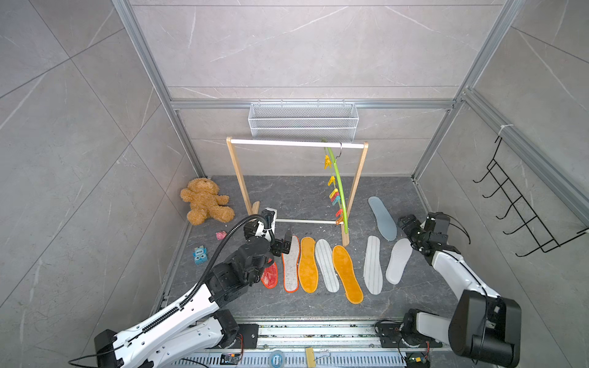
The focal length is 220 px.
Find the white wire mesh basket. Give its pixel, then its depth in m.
(326, 126), 0.955 m
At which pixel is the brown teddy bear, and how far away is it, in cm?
(202, 195), 103.5 cm
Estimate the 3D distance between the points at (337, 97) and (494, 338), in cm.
87.6
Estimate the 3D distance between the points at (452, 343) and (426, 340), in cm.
27.7
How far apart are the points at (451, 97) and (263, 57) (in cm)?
78.4
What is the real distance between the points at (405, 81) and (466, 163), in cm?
42.3
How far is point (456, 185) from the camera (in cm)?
96.9
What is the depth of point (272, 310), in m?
0.81
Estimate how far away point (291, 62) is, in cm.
82.2
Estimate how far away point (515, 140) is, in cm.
66.8
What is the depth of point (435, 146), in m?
1.09
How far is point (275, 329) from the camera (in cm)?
77.3
